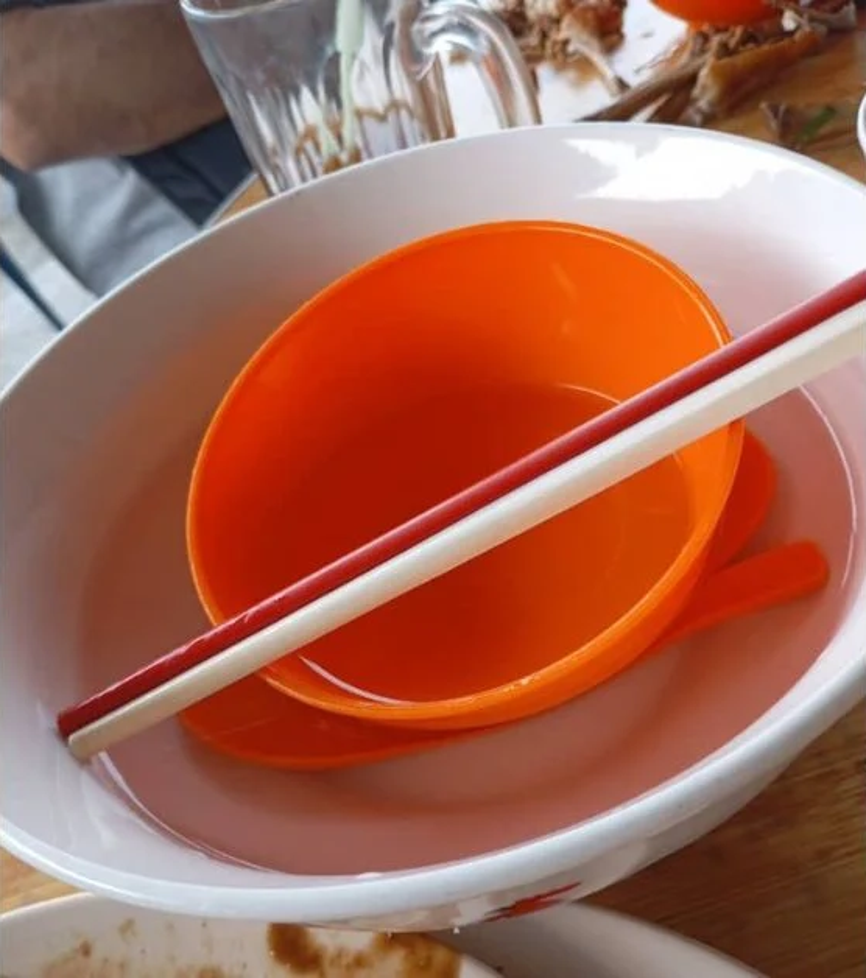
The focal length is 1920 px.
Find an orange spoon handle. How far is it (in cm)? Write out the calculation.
Position in the image: (751, 587)
Edge pixels: (653, 648), (823, 555)
Apparent size = sqrt((823 - 653)^2 + (648 - 555)^2) = 194 px
Actual size ≈ 3.6 cm
Depth = focal length * actual size / apparent size = 1920 * 3.6 / 194 = 35.6 cm
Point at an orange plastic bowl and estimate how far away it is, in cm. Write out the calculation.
Position in the image: (444, 427)
Edge pixels: (267, 670), (687, 277)
Apparent size = sqrt((687 - 267)^2 + (670 - 277)^2) = 575 px
Actual size ≈ 12.2 cm
Depth = focal length * actual size / apparent size = 1920 * 12.2 / 575 = 40.7 cm
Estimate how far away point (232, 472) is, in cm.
40.4
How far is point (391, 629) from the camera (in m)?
0.388
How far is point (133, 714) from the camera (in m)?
0.353
